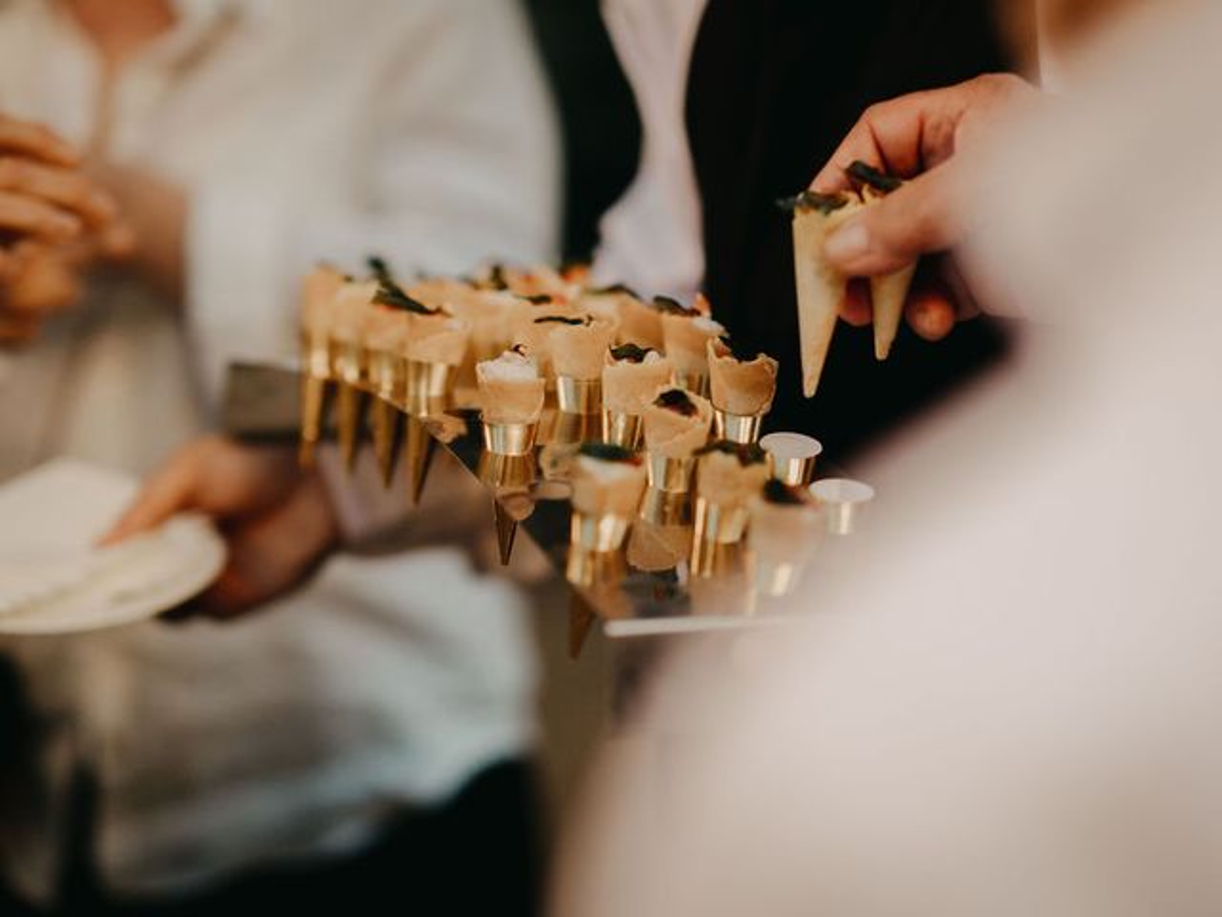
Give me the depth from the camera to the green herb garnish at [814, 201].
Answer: Approximately 56.7 cm.
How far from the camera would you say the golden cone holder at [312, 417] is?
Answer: 81.1 cm from the camera.
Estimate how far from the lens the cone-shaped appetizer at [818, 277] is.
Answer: The camera is 57.9 cm from the cone-shaped appetizer at [818, 277].
